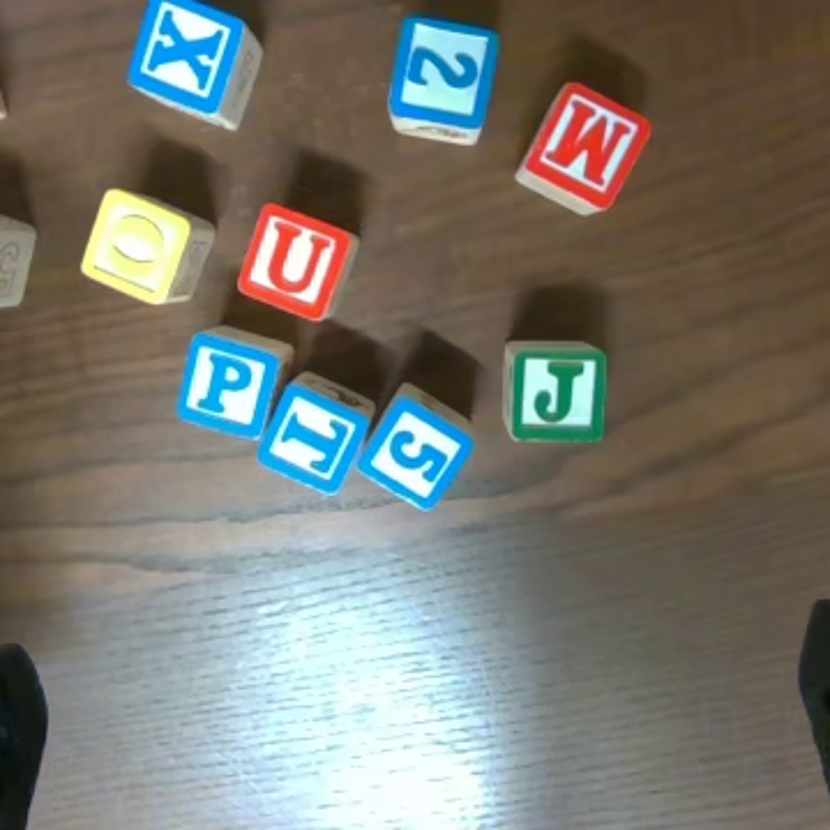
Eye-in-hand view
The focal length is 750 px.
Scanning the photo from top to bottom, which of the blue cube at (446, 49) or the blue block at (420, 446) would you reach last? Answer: The blue block
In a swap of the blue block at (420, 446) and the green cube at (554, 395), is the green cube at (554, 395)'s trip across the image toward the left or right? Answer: Left
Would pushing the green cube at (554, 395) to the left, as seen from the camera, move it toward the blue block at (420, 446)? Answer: Yes
